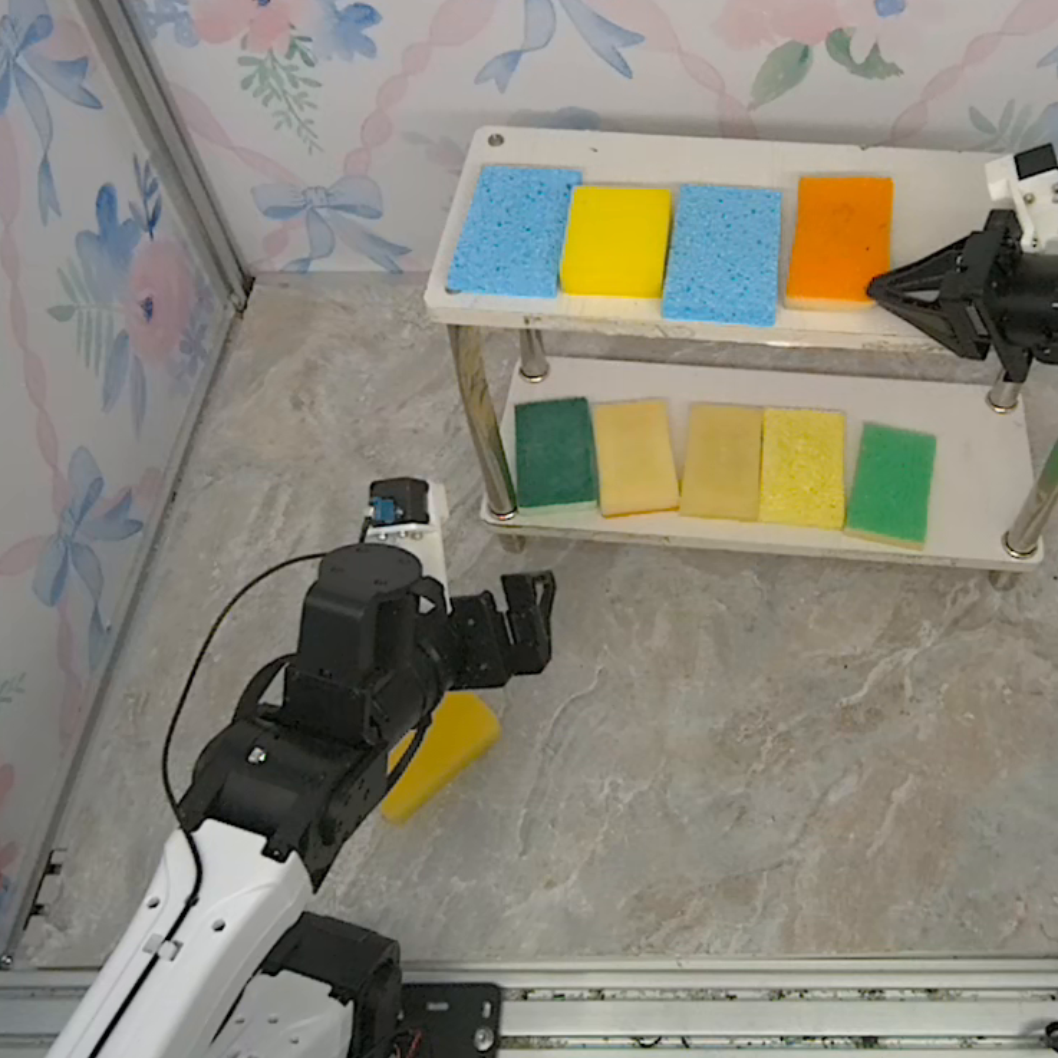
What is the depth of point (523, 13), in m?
1.019
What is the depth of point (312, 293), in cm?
122.9
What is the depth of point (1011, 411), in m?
1.034
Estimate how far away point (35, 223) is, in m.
0.906
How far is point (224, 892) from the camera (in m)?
0.500
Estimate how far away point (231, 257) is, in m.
1.225
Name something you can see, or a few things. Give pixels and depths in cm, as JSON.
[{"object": "bright yellow porous sponge", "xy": [801, 454], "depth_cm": 98.3}, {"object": "dark green scouring sponge", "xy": [553, 435], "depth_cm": 99.4}, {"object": "small yellow sponge", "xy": [615, 246], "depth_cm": 74.5}, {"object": "yellow sponge", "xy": [719, 480], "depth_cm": 96.5}]
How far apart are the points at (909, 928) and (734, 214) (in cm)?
54.9
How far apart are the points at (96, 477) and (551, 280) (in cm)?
55.1
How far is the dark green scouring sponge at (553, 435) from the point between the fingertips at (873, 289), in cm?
38.8
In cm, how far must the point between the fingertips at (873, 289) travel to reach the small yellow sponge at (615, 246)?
18.0
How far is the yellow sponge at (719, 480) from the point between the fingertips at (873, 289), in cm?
30.3
